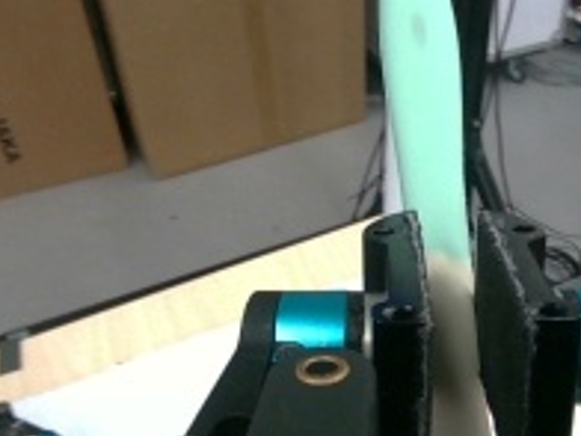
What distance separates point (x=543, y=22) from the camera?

~2.32 metres.

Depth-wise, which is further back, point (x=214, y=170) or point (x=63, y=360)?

Point (x=214, y=170).

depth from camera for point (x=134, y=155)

~2.19 metres.

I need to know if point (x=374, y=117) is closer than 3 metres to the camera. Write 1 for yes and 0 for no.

1

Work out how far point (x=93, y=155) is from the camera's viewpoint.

~2.06 metres.

